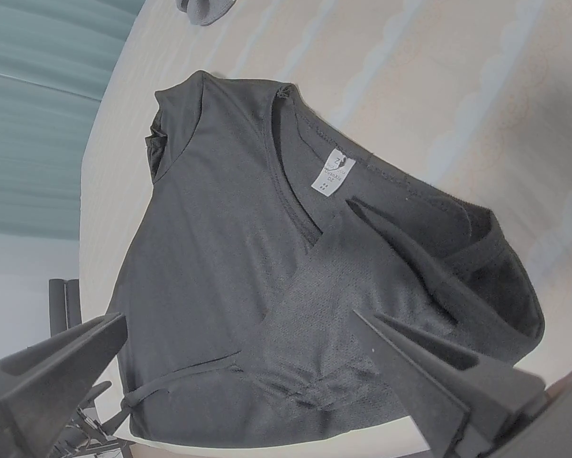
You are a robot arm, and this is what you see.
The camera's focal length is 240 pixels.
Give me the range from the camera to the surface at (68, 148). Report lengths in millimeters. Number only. 1322
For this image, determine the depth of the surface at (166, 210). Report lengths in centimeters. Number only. 31.5
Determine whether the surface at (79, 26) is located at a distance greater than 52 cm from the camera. yep
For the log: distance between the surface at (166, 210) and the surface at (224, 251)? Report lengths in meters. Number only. 0.139
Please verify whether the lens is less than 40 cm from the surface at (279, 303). yep
